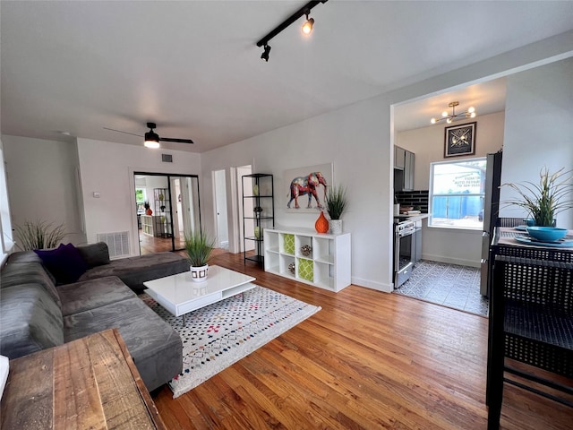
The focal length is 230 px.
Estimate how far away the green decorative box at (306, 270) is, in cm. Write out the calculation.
Opposite edges: (305, 258), (305, 280)
True span: about 33.2 cm
Span in pixels = 280 - 258 = 22 px
Depth = focal length * true span / span in pixels = 230 * 33.2 / 22 = 347.1 cm
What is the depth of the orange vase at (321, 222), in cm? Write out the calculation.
Opposite edges: (321, 210), (321, 233)
True span: about 34.4 cm
Span in pixels = 233 - 210 = 23 px
Depth = focal length * true span / span in pixels = 230 * 34.4 / 23 = 344.0 cm
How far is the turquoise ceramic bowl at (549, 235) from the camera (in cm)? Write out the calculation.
Opposite edges: (526, 231), (567, 233)
True span: about 21.2 cm
Span in pixels = sqrt((567 - 526)^2 + (233 - 231)^2) = 41 px
Depth = focal length * true span / span in pixels = 230 * 21.2 / 41 = 118.9 cm
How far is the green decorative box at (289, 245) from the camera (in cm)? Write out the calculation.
Opposite edges: (289, 233), (289, 254)
True span: about 34.4 cm
Span in pixels = 254 - 233 = 21 px
Depth = focal length * true span / span in pixels = 230 * 34.4 / 21 = 376.8 cm
